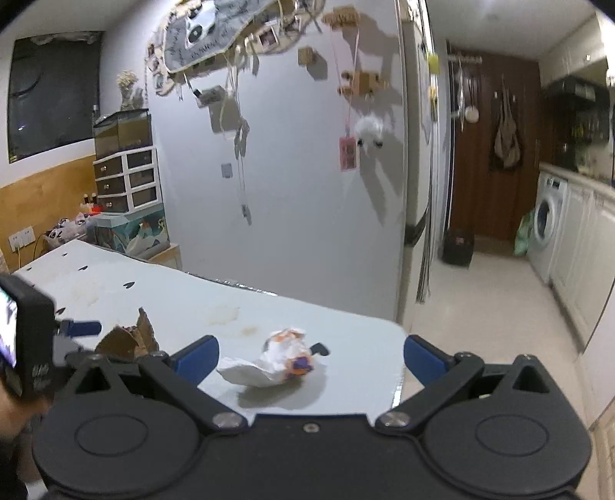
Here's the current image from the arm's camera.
Give the depth of the cardboard at [129, 339] relative to the camera.
27.9 centimetres
Give the depth of the spot at [398, 267] relative to the camera.
89.9 centimetres
Give the depth of the spot at [118, 126] relative to the camera.
93.8 centimetres
Give the depth of the spot at [453, 287] relative to the camera.
184.6 centimetres
Give the depth of the spot at [216, 217] relative to the camera.
114.9 centimetres
